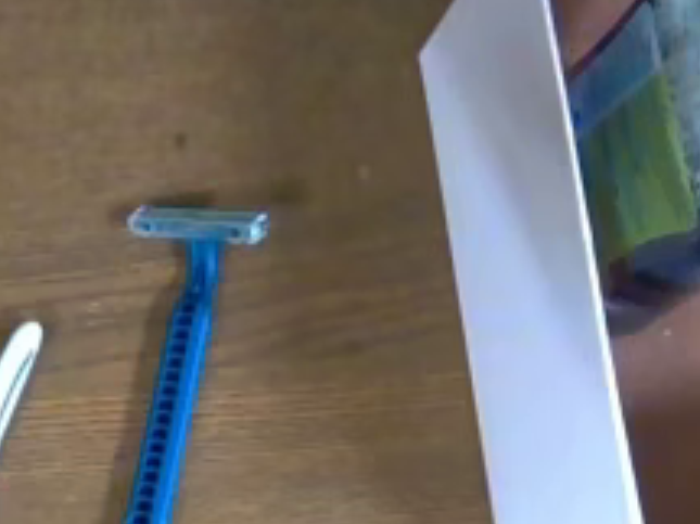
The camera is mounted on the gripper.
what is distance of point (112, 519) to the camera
31cm
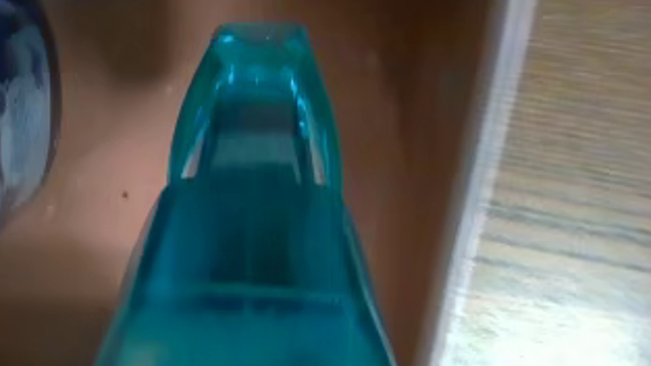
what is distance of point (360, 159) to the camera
25cm
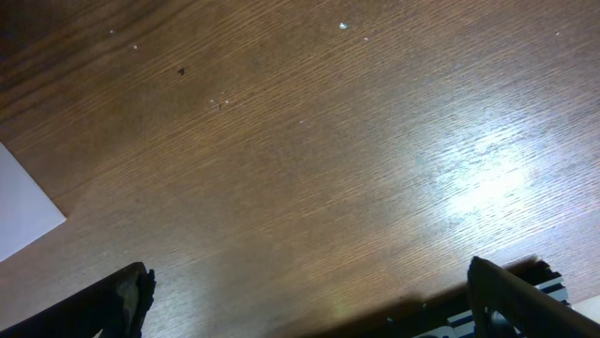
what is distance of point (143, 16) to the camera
22cm
